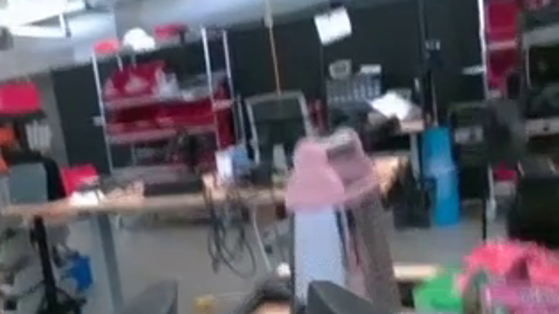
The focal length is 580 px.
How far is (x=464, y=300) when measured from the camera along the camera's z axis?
1.550 ft

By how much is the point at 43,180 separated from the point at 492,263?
2505mm

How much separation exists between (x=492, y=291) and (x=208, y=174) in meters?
2.221

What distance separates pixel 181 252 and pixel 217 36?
84.04 inches

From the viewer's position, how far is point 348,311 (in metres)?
0.090

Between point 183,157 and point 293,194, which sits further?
point 183,157

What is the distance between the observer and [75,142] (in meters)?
5.724

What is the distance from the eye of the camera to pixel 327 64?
514.0 centimetres

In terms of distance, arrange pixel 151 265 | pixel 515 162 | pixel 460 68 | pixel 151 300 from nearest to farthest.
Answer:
pixel 151 300 < pixel 515 162 < pixel 151 265 < pixel 460 68

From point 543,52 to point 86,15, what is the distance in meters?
5.672

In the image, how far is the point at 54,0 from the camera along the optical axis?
548.2 centimetres

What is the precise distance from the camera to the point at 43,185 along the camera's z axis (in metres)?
2.659

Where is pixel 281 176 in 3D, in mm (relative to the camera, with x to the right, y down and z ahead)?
(-2, 83, 2398)

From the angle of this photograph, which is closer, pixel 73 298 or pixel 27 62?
pixel 73 298

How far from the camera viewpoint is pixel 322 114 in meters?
5.154

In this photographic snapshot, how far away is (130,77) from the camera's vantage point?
18.332ft

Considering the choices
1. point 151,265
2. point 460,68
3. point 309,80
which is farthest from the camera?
point 309,80

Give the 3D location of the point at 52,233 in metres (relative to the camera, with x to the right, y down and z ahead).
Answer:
(-1.321, 0.438, 3.168)

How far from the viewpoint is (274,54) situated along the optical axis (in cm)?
533.1

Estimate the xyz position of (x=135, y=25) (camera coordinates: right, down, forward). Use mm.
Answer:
(-1428, -1291, 5645)

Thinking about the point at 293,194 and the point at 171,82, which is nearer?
the point at 293,194

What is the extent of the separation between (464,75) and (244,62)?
1.873 m

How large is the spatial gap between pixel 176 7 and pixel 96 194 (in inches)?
130.75
